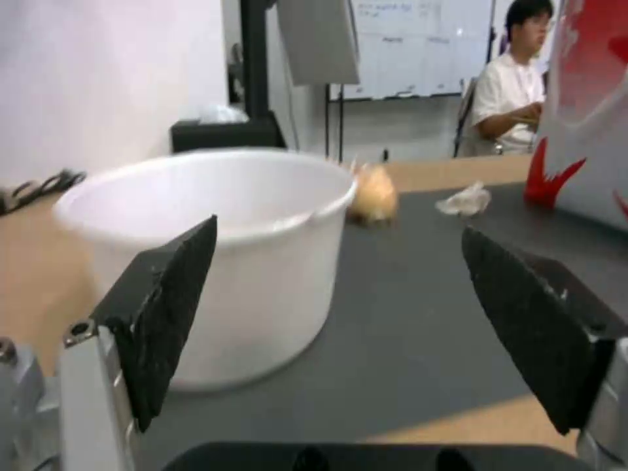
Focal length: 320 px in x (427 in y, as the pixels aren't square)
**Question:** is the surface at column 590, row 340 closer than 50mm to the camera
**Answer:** no

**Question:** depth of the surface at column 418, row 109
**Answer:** 3049mm

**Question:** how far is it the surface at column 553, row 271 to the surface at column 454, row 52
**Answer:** 3287mm

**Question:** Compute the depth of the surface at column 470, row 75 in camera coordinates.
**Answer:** 2960mm

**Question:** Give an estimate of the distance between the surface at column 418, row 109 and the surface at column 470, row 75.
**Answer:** 516mm

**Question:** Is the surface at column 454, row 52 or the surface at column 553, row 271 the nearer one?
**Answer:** the surface at column 553, row 271

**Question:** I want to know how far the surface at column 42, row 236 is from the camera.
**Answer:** 448mm

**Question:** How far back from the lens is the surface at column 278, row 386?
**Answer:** 224mm

